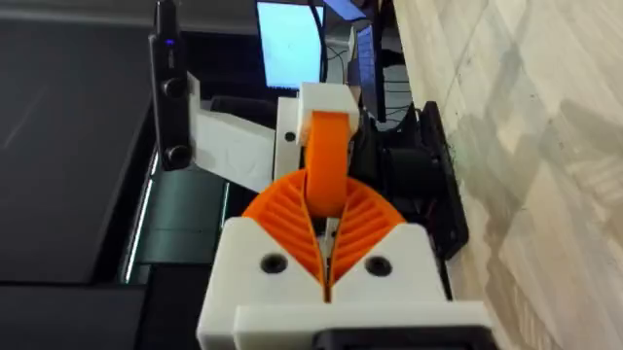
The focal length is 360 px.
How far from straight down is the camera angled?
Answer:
88 degrees.
